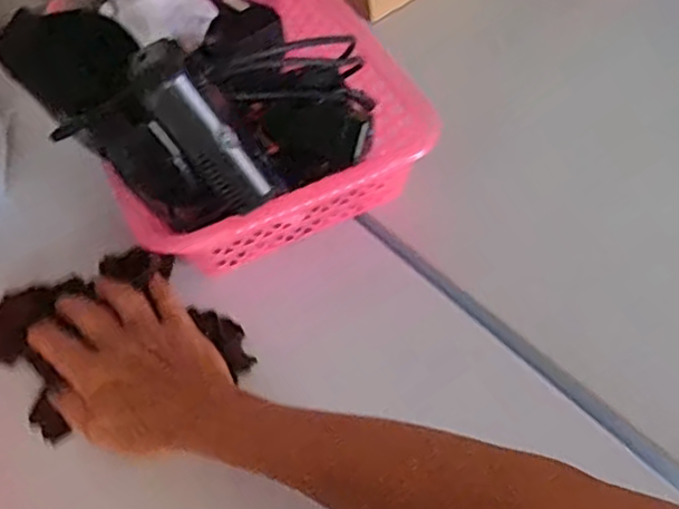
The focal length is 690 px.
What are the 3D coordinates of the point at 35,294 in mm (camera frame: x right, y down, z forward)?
(-214, 32, 507)

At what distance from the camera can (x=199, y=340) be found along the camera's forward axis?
1.475 feet

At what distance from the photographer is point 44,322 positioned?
47.0 centimetres

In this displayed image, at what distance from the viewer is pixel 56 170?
0.57 meters

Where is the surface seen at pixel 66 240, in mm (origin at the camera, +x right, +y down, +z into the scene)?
(-201, -7, 534)

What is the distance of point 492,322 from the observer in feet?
1.54

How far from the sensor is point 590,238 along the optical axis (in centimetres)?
90.4

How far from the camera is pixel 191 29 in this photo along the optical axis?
0.57 meters

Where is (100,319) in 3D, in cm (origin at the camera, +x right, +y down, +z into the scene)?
(-15.3, 4.5, 45.9)

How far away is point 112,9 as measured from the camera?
1.695 feet

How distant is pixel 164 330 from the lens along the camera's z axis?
454 mm

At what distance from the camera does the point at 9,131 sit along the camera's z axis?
0.59 metres
